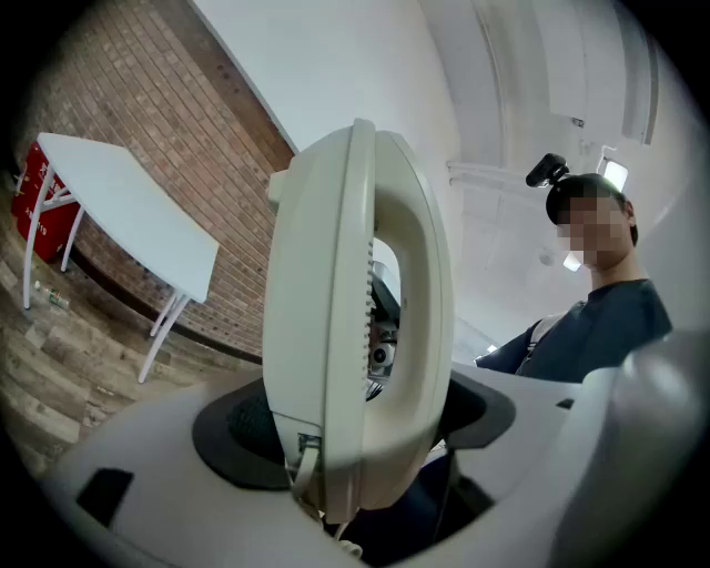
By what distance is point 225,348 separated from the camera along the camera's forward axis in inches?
44.81

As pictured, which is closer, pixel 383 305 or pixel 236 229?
pixel 383 305

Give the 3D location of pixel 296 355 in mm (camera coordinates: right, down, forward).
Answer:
(-24, 29, 62)

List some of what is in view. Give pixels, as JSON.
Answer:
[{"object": "desk", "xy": [122, 211]}, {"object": "telephone", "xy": [355, 323]}]

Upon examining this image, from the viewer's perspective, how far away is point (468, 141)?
4.131 feet

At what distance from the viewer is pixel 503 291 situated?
2.288 m

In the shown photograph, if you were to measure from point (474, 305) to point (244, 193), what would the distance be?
131.46 inches

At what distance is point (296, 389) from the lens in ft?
0.197

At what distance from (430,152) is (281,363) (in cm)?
181.9

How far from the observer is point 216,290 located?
0.925 m

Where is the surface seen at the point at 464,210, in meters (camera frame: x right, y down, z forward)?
(1.525, -1.027, 2.044)

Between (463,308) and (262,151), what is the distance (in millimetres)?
3307

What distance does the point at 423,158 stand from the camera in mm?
1211

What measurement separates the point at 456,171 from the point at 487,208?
0.717 m

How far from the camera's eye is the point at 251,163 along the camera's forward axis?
2.375ft

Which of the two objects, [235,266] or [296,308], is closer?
[296,308]

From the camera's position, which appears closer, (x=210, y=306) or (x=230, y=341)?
(x=210, y=306)

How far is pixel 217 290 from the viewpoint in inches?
36.63
